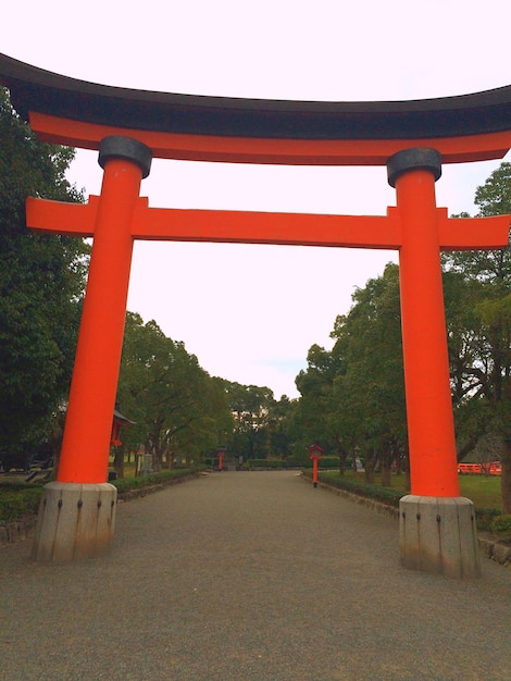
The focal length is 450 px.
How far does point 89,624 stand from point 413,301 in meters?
6.10

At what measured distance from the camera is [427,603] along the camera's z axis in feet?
16.5

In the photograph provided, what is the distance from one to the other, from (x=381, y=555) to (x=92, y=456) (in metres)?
4.94

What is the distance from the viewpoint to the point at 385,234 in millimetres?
7594

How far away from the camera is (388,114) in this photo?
7.62 m

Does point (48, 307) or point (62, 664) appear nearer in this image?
point (62, 664)

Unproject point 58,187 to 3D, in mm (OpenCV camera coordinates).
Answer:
(-4065, -3147, 9188)

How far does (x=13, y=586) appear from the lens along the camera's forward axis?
5246 mm

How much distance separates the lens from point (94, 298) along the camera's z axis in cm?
720

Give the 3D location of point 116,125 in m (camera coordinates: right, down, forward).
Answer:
(-2.47, -3.82, 7.93)

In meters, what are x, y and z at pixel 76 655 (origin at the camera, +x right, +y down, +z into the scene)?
(-1.43, 2.52, 3.57)

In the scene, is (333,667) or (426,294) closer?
(333,667)

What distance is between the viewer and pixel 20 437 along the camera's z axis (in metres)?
9.39

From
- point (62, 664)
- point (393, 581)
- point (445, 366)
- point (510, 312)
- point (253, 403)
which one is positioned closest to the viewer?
point (62, 664)

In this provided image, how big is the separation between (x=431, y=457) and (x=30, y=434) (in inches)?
312

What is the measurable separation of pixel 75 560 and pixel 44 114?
722 centimetres

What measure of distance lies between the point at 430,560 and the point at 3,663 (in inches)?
205

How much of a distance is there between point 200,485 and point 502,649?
20690mm

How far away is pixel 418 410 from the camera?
689 centimetres

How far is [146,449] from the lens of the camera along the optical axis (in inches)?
1161

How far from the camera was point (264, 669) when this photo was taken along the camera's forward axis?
3.41 m

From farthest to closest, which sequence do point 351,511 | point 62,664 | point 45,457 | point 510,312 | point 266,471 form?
1. point 266,471
2. point 45,457
3. point 351,511
4. point 510,312
5. point 62,664

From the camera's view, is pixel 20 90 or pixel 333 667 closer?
pixel 333 667
